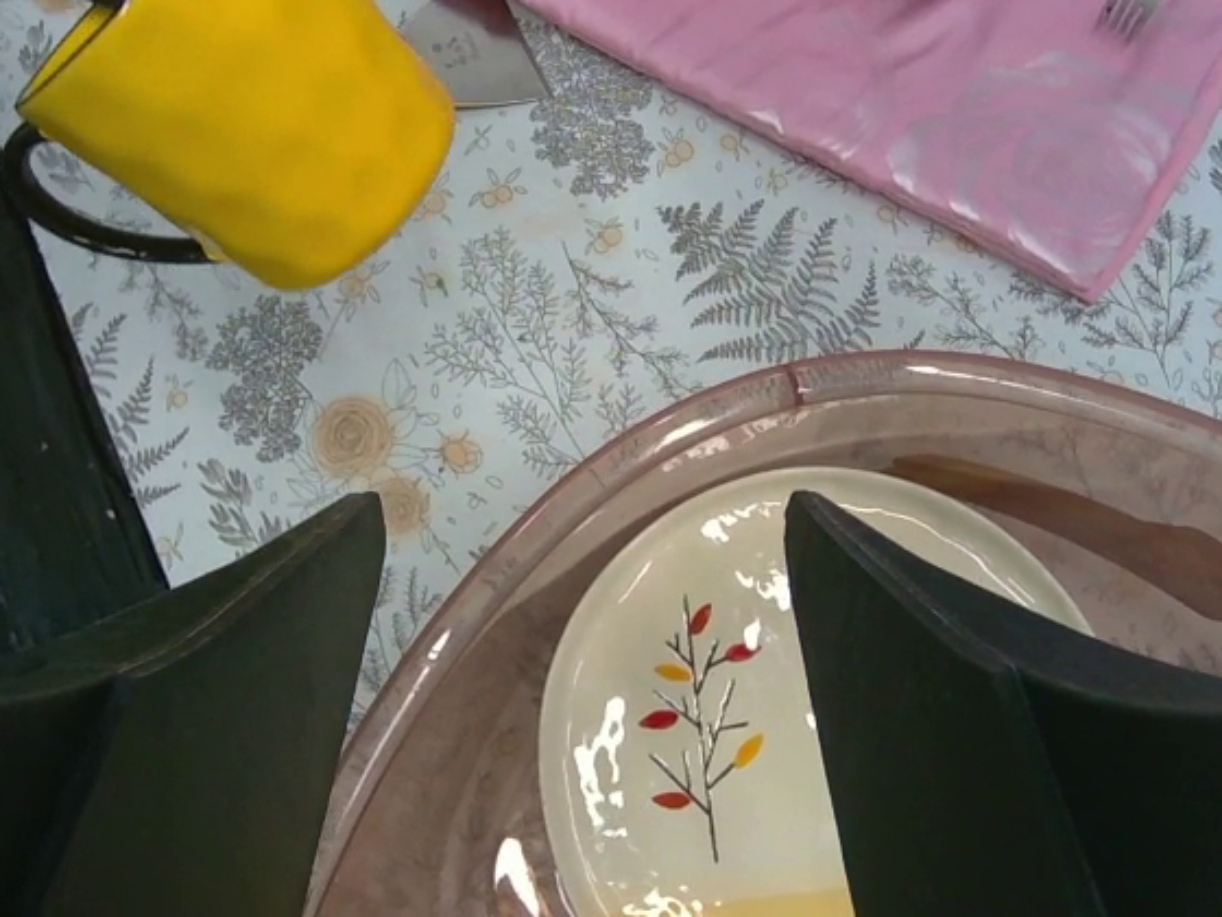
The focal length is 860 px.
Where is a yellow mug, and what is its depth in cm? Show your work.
Pixel: (252, 97)
Opposite edges: (113, 11), (362, 259)
Size in the image = √((362 − 113)² + (259 − 11)²) = 351 px
Actual size ≈ 8.2 cm
Distance from the camera = focal length × actual size / size in the image = 860 × 8.2 / 351 = 20.1 cm
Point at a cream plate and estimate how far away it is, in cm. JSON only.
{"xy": [684, 795], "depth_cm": 30.6}
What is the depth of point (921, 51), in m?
0.438
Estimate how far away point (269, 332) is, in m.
0.432
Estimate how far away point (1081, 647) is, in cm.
8.2
